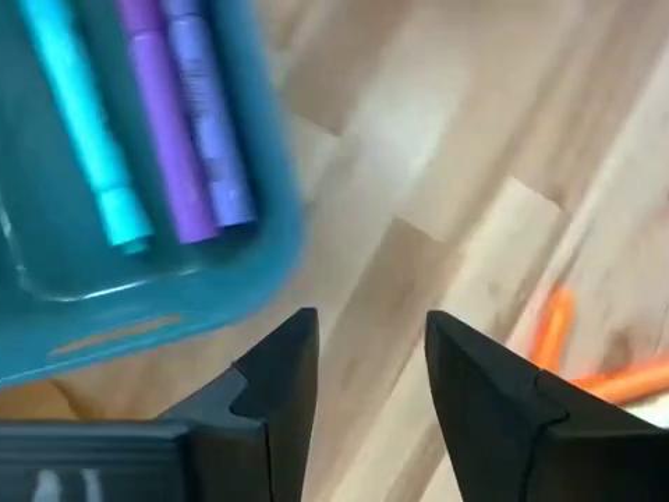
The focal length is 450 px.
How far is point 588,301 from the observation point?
0.801 feet

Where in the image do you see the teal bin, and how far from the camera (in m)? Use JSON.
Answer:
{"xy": [59, 301], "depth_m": 0.199}

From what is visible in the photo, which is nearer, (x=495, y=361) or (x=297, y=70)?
(x=495, y=361)

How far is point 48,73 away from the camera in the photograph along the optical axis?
0.19 meters

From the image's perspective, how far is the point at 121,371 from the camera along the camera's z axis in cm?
21.5

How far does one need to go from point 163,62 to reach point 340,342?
152 mm

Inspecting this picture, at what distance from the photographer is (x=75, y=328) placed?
0.545 feet

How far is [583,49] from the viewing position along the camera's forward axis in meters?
0.24

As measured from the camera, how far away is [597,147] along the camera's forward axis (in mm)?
240

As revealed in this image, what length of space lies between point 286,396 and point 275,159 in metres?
0.10

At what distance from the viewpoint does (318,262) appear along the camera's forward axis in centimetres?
22.4

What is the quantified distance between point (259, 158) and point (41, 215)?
0.10m

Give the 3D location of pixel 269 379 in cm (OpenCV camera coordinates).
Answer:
(-1.0, 2.0, 6.9)

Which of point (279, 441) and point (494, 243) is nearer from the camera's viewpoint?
point (279, 441)

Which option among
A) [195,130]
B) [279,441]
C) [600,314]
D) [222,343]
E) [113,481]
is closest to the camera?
[113,481]

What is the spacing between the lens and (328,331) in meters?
0.23

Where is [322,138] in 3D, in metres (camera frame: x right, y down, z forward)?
(-0.006, -0.055, 0.222)

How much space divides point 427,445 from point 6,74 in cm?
26.6
